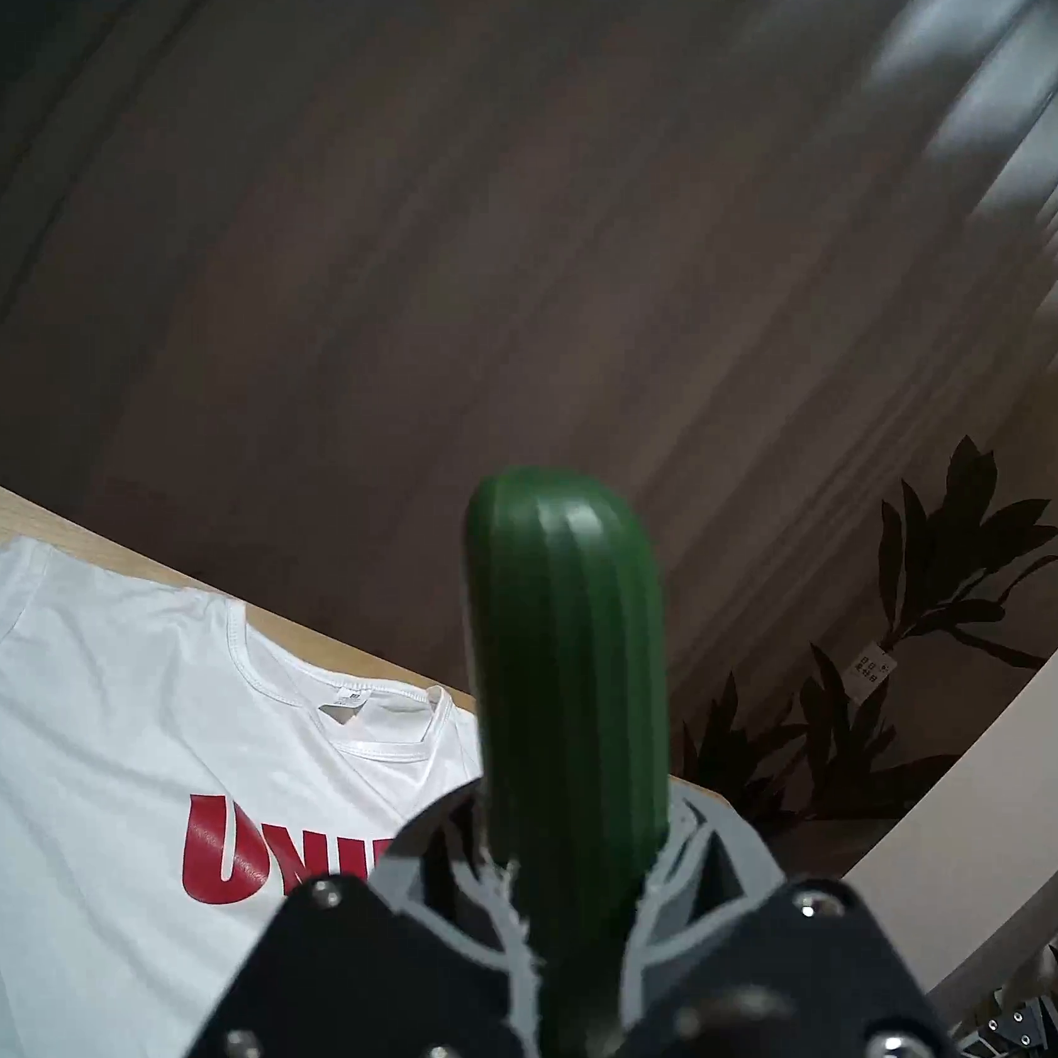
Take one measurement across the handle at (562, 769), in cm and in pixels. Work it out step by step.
Physical span ≈ 2.8 cm
Endpoints: (484, 775), (668, 761)
Span in the image = √((668 - 484)² + (775 - 761)²) = 185 px
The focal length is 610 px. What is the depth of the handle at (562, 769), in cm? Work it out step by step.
Depth = focal length · physical span / span in the image = 610 · 2.8 / 185 = 9.2 cm
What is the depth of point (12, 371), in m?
0.723
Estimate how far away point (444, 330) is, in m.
0.963
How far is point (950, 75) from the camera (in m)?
1.030
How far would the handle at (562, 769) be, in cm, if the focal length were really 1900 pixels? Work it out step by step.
Depth = focal length · physical span / span in the image = 1900 · 2.8 / 185 = 28.8 cm
